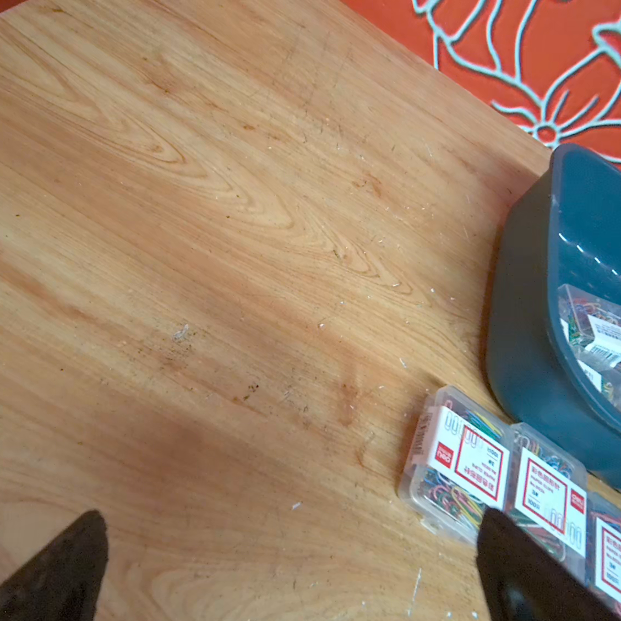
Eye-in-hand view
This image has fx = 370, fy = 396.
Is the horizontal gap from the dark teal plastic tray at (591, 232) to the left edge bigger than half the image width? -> yes
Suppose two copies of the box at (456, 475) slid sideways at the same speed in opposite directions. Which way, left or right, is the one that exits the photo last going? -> left
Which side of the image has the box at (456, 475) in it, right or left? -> right
